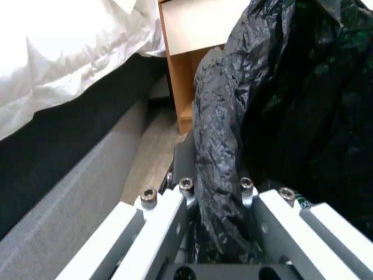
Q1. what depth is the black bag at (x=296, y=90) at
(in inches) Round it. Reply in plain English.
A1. Somewhere near 7 inches.

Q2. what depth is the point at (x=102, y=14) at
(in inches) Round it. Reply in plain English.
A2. Somewhere near 18 inches.

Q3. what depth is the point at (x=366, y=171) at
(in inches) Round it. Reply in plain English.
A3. Somewhere near 7 inches.

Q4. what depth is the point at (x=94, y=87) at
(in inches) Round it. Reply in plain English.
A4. Somewhere near 20 inches.

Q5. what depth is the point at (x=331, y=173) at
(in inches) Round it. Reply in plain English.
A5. Somewhere near 8 inches.

